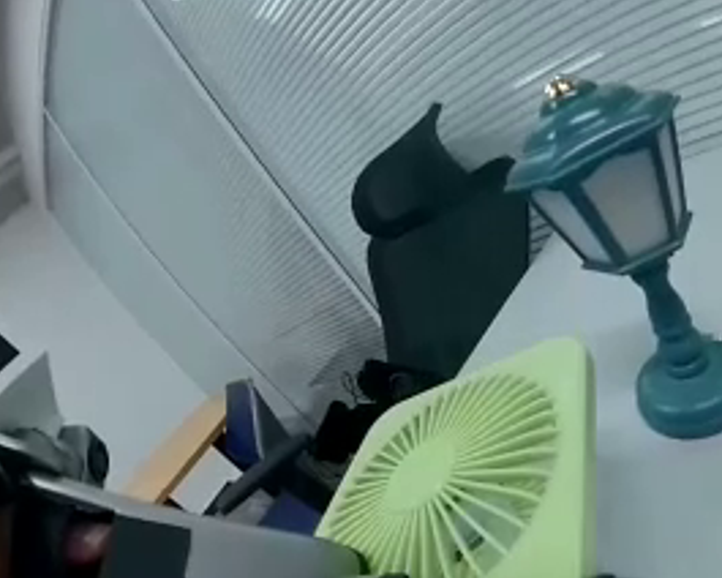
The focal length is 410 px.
Operator: Check whether the distance from the camera to pixel 614,366 is below 0.1 m. Write 1 for yes and 0 for no.
Robot: 0
Operator: Check whether the distance from the camera to pixel 113,464 is below 3.3 m. Write 1 for yes and 0 for no.
Robot: 1
Operator: Check whether the distance from the camera to pixel 290,227 is below 0.85 m. Write 1 for yes and 0 for no.
Robot: 0
Operator: Check whether the distance from the camera to pixel 649,407 is below 0.4 m. Write 1 for yes and 0 for no.
Robot: 1
Operator: Check whether the distance from the camera to pixel 589,61 is below 1 m. Write 1 for yes and 0 for no.
Robot: 1
Operator: Check whether the distance from the camera to pixel 219,287 is below 3 m. Write 1 for yes and 0 for no.
Robot: 1
Operator: What is the distance between the camera and pixel 521,415, in m?
Robot: approximately 0.114 m
